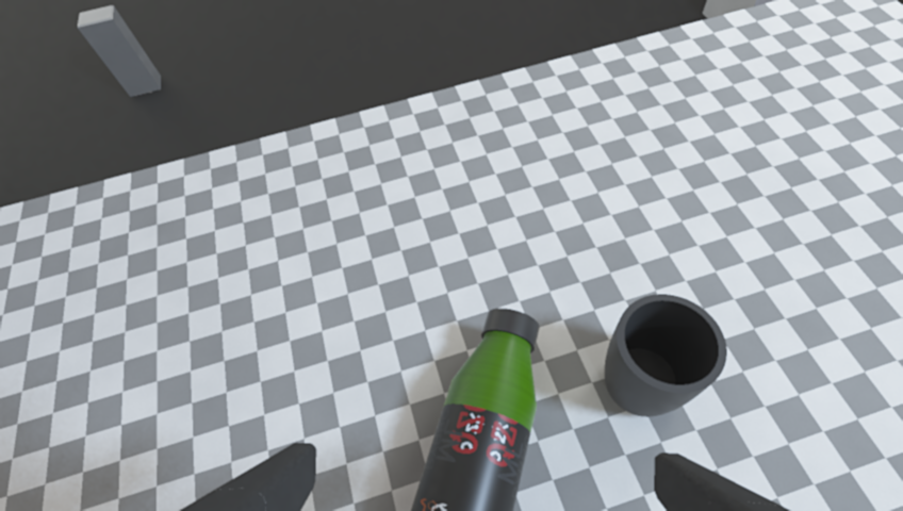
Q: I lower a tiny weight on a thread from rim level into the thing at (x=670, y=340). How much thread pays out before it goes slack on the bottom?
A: approximately 5.4 cm
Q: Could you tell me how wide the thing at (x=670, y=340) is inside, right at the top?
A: approximately 4.2 cm
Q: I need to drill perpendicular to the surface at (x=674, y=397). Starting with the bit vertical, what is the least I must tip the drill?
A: approximately 90 degrees
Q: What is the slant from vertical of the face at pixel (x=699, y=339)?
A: approximately 1 degree
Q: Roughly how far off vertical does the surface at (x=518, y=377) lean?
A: approximately 52 degrees
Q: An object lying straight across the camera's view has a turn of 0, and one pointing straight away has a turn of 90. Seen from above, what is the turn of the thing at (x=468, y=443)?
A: approximately 73 degrees
